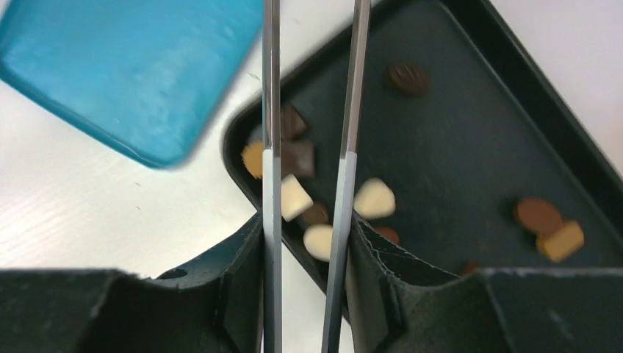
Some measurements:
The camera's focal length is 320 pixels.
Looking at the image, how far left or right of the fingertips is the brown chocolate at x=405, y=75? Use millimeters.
right by 78

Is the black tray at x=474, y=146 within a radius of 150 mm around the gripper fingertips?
nope

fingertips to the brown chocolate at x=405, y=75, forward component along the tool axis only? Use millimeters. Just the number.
141

